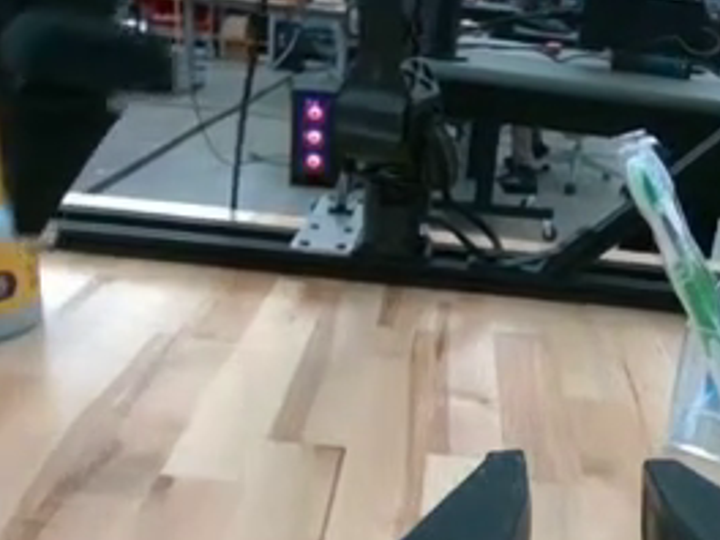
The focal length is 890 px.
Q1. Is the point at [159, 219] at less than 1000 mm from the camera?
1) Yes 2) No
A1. 1

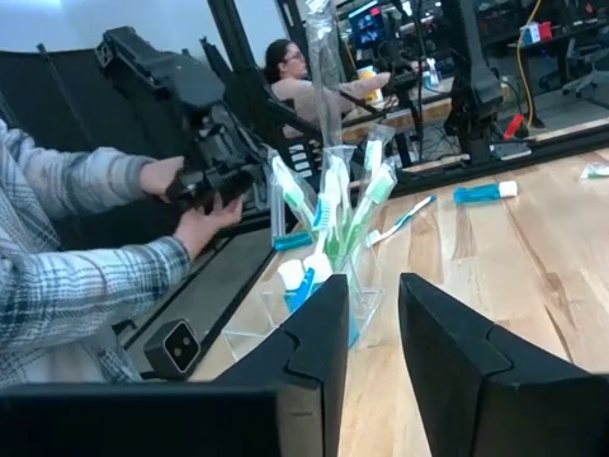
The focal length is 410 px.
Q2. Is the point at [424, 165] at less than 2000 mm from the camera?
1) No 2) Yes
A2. 2

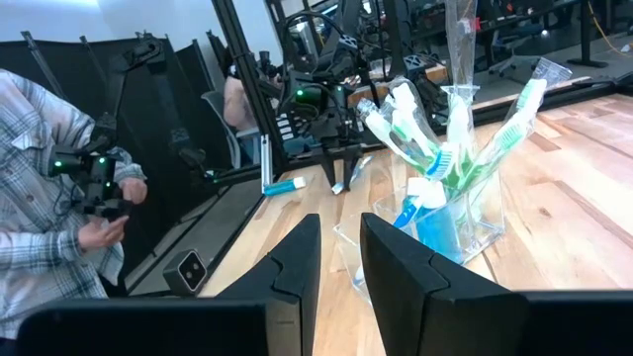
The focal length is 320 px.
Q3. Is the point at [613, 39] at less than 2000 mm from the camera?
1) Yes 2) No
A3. 2

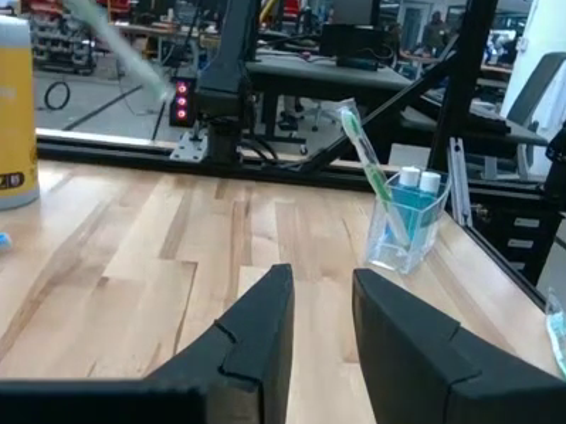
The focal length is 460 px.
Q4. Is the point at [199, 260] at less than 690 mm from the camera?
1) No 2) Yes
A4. 2

